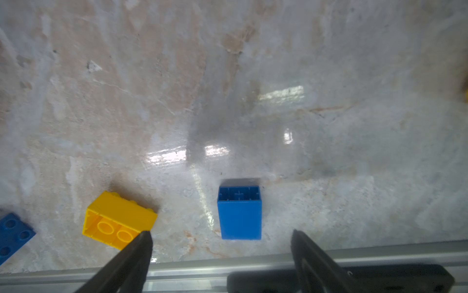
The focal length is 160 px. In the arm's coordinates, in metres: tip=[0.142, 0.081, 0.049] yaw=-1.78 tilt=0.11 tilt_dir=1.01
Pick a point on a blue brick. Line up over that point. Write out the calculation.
Blue brick: pixel (239, 215)
Where the gripper would land: (224, 205)
Error right in the picture ≈ 0.011 m
Error up in the picture ≈ -0.008 m
Picture right, in the arm's axes = (cos(yaw), sin(yaw)) = (cos(-1.78), sin(-1.78)) = (-0.208, -0.978)
Picture up, in the arm's axes = (-sin(yaw), cos(yaw)) = (0.978, -0.208)
Move = error right × picture right + error up × picture up = 0.011 × (-0.208, -0.978) + (-0.008) × (0.978, -0.208) = (-0.010, -0.009) m
Goal = tip + move = (0.142, 0.081) + (-0.010, -0.009) = (0.132, 0.072) m
Length of the move = √((-0.010)² + (-0.009)²) = 0.013 m
Lined up to begin with (within 0.02 m)? 0.013 < 0.02, so yes
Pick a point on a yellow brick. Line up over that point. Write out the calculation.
Yellow brick: pixel (119, 220)
Where the gripper would land: (224, 205)
Error right in the picture ≈ -0.079 m
Error up in the picture ≈ -0.015 m
Picture right, in the arm's axes = (cos(yaw), sin(yaw)) = (cos(-1.78), sin(-1.78)) = (-0.208, -0.978)
Picture up, in the arm's axes = (-sin(yaw), cos(yaw)) = (0.978, -0.208)
Move = error right × picture right + error up × picture up = -0.079 × (-0.208, -0.978) + (-0.015) × (0.978, -0.208) = (0.002, 0.080) m
Goal = tip + move = (0.142, 0.081) + (0.002, 0.080) = (0.144, 0.161) m
Length of the move = √(0.002² + 0.080²) = 0.080 m
Lined up to begin with (within 0.02 m)? 0.080 ≥ 0.02, so no
